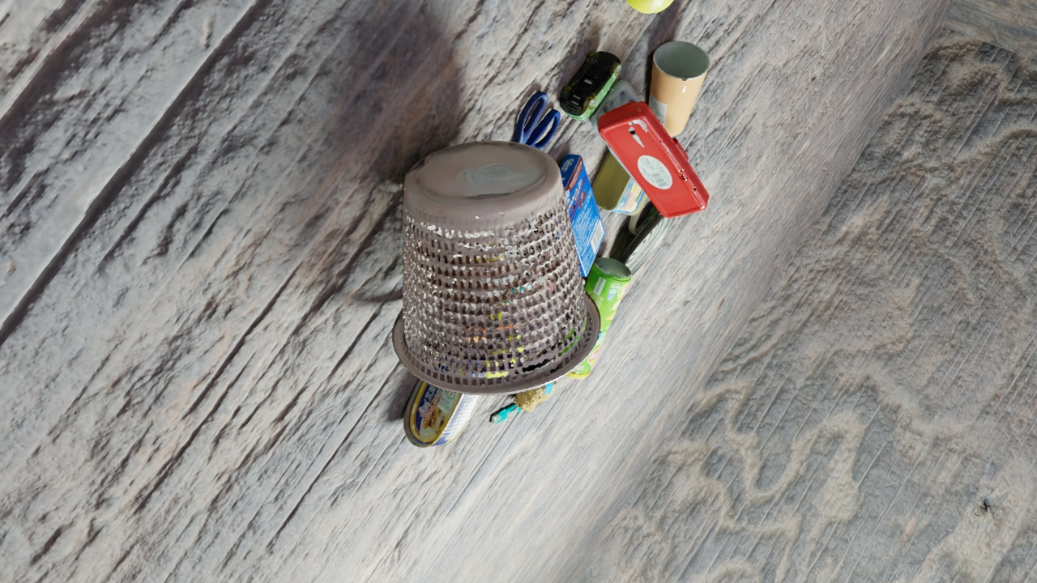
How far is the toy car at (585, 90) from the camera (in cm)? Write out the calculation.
Opposite edges: (612, 54), (567, 115)
Real span parallel to the image plane ≈ 9.2 cm
Apparent span = √((612 − 567)² + (115 − 54)²) = 76 px
Focal length ≈ 740 px
Depth = focal length × real span / apparent span = 740 × 9.2 / 76 = 89.6 cm
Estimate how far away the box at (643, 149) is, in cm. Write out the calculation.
Opposite edges: (617, 81), (690, 214)
Real span parallel to the image plane ≈ 20.9 cm
Apparent span = √((690 − 617)² + (214 − 81)²) = 152 px
Depth = focal length × real span / apparent span = 740 × 20.9 / 152 = 101.7 cm
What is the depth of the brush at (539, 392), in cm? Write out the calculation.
Opposite edges: (514, 401), (594, 347)
Real span parallel to the image plane ≈ 16.0 cm
Apparent span = √((594 − 514)² + (401 − 347)²) = 97 px
Depth = focal length × real span / apparent span = 740 × 16.0 / 97 = 122.1 cm
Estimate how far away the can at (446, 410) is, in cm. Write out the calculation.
Opposite edges: (405, 408), (466, 425)
Real span parallel to the image plane ≈ 8.5 cm
Apparent span = √((466 − 405)² + (425 − 408)²) = 63 px
Depth = focal length × real span / apparent span = 740 × 8.5 / 63 = 99.8 cm
